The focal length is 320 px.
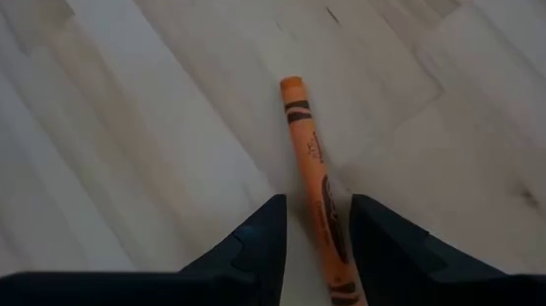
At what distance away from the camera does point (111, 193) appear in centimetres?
11.5

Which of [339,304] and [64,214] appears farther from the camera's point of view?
[64,214]

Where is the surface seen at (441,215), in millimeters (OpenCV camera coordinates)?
(52, 20, 97)

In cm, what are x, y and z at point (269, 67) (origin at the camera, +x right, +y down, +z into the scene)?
(-0.1, -2.9, 10.9)

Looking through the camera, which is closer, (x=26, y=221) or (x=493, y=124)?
(x=493, y=124)

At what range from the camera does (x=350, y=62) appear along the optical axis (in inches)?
4.12

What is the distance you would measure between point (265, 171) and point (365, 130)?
0.035 metres

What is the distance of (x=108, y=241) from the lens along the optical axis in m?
0.114

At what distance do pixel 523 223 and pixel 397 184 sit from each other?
0.127 feet

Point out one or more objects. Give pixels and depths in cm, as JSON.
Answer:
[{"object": "orange crayon", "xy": [312, 161], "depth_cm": 9.8}]

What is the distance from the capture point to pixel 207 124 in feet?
0.365

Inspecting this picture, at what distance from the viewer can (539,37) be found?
0.313 feet

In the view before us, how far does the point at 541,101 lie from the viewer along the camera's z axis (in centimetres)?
9.4

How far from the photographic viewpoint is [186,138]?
112mm

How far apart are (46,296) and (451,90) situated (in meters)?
0.109

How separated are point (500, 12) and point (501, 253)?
2.97 inches

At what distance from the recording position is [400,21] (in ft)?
0.337

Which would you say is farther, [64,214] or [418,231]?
[64,214]
